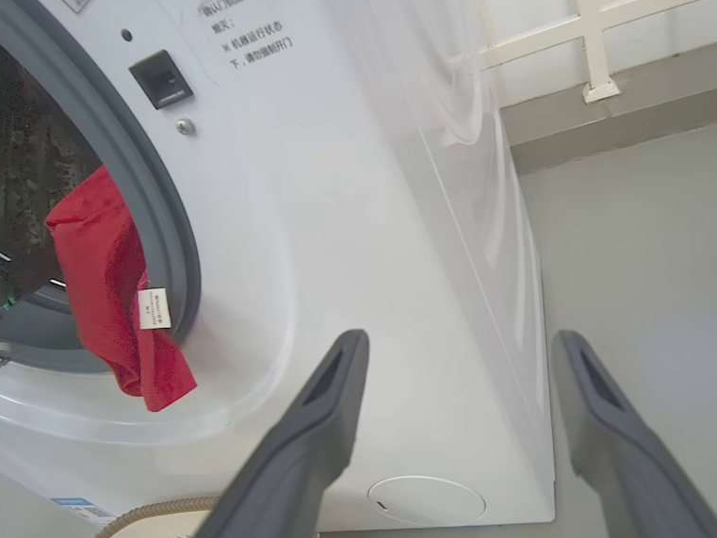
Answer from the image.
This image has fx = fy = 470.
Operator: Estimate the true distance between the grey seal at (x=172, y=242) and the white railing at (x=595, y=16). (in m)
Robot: 0.749 m
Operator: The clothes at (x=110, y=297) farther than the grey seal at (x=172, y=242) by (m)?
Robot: Approximately 0.042 m.
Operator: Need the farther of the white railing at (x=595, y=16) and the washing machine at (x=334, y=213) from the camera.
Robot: The white railing is further away.
